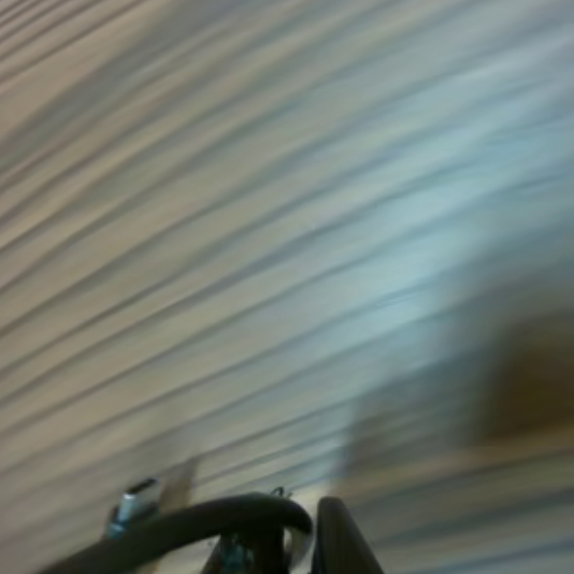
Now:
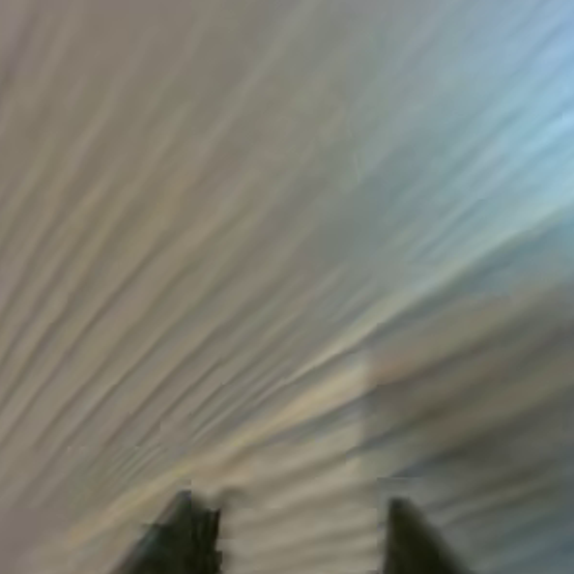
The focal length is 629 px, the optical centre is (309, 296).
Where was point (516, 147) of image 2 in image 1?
out of view
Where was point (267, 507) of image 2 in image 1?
out of view
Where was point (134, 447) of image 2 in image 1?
[425, 402]
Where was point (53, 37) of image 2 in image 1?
out of view
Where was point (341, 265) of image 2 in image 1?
out of view
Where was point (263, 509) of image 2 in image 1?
out of view
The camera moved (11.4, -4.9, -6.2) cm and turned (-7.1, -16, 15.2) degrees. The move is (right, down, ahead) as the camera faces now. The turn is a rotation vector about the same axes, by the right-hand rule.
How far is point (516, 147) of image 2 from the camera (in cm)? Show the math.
In image 1: out of view, so can't triangulate
Estimated depth ≈ 11.0 cm
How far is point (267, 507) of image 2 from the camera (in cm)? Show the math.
In image 1: out of view, so can't triangulate
Estimated depth ≈ 16.0 cm
